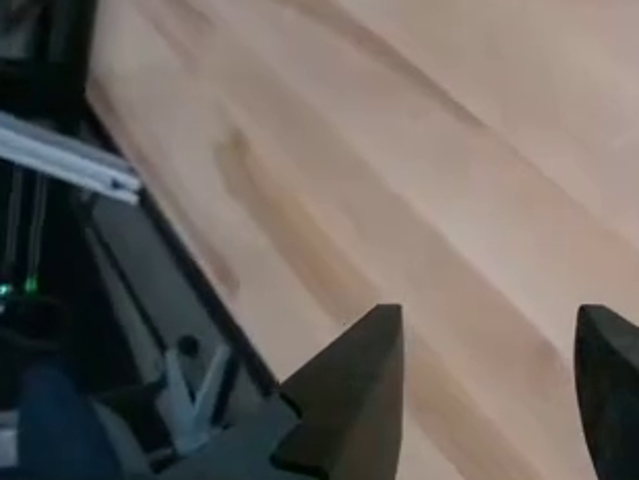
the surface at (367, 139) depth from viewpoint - 11 in
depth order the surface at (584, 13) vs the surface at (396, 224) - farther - The surface at (396, 224)
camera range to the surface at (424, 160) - 10 in
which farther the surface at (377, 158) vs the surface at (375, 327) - The surface at (377, 158)
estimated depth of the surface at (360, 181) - 11 in
